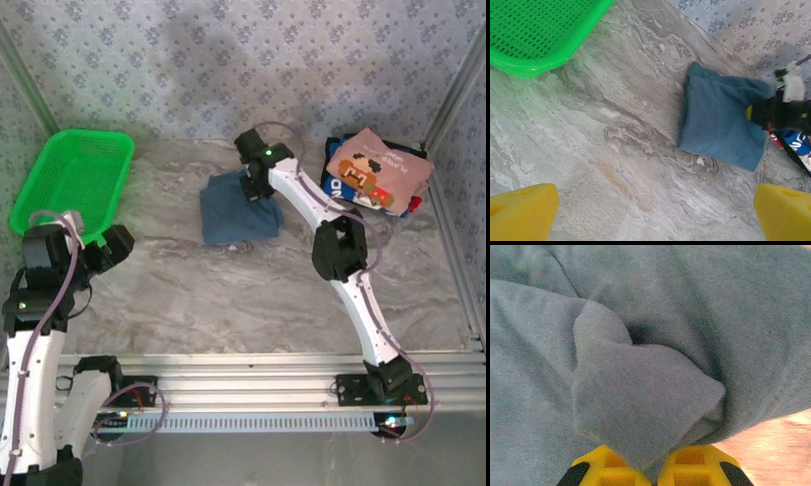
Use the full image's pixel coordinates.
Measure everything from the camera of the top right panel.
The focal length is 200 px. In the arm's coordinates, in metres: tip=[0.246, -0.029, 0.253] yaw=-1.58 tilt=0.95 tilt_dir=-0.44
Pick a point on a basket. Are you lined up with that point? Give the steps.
Basket: pixel (535, 65)
Going straight down, the gripper lands at: (571, 198)
Gap right in the picture ≈ -0.077 m
Gap up in the picture ≈ 0.139 m
Picture right, in the arm's axes = (cos(yaw), sin(yaw)) = (cos(-1.58), sin(-1.58)) = (-0.009, -1.000)
Picture up, in the arm's axes = (-sin(yaw), cos(yaw)) = (1.000, -0.009)
Move = gap right × picture right + gap up × picture up = -0.077 × (-0.009, -1.000) + 0.139 × (1.000, -0.009) = (0.140, 0.076) m
Target = tip + move = (0.246, -0.029) + (0.140, 0.076) = (0.386, 0.047) m
Distance to move = √(0.140² + 0.076²) = 0.159 m
Lined up (within 0.02 m)? 0.159 ≥ 0.02, so no
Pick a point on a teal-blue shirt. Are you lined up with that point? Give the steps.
Teal-blue shirt: pixel (721, 120)
Going straight down, the gripper lands at: (571, 198)
Gap right in the picture ≈ 0.306 m
Gap up in the picture ≈ 0.175 m
Picture right, in the arm's axes = (cos(yaw), sin(yaw)) = (cos(-1.58), sin(-1.58)) = (-0.009, -1.000)
Picture up, in the arm's axes = (-sin(yaw), cos(yaw)) = (1.000, -0.009)
Move = gap right × picture right + gap up × picture up = 0.306 × (-0.009, -1.000) + 0.175 × (1.000, -0.009) = (0.172, -0.308) m
Target = tip + move = (0.246, -0.029) + (0.172, -0.308) = (0.418, -0.337) m
Distance to move = √(0.172² + (-0.308)²) = 0.353 m
Lined up (within 0.02 m)? 0.353 ≥ 0.02, so no
